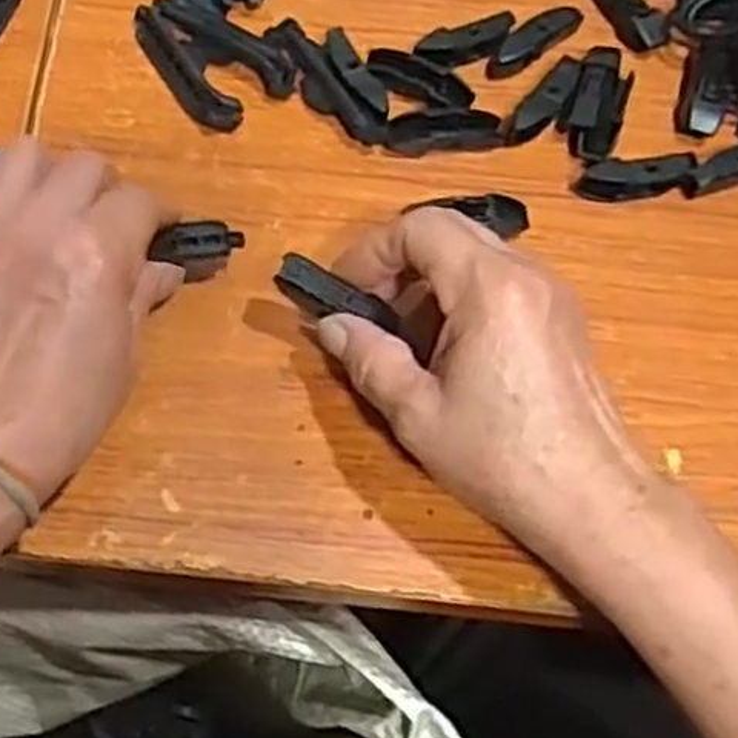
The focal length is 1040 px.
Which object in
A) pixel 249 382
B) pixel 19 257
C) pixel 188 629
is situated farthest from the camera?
pixel 188 629

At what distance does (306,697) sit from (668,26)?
0.370 meters

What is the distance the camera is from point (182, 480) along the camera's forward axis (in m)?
0.400

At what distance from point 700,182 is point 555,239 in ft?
0.223

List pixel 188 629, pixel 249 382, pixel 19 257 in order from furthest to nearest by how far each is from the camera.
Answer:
pixel 188 629, pixel 249 382, pixel 19 257

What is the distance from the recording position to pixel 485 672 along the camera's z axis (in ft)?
1.826

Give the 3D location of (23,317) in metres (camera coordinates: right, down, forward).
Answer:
(-0.114, -0.017, 0.332)

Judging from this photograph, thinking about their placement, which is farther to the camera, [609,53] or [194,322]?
[609,53]

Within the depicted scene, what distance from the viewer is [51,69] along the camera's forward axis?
0.460m

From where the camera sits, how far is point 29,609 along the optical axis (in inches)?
18.90

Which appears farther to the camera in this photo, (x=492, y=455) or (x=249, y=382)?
(x=249, y=382)

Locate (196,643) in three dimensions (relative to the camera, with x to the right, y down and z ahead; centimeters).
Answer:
(-8.0, 12.6, 47.8)

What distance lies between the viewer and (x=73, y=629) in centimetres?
47.7

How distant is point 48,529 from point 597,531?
0.638ft

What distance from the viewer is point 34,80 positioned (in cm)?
45.7

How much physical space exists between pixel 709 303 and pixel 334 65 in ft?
0.631

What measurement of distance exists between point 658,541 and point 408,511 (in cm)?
10.4

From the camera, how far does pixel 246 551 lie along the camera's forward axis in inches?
15.54

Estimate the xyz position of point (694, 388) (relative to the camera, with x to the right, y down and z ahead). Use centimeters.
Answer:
(13.1, 0.7, 44.9)

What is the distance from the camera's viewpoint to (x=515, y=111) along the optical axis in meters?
0.475

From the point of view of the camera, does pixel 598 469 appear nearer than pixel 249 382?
Yes

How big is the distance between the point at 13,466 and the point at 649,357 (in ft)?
0.865

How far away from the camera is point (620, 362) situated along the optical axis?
0.451 m
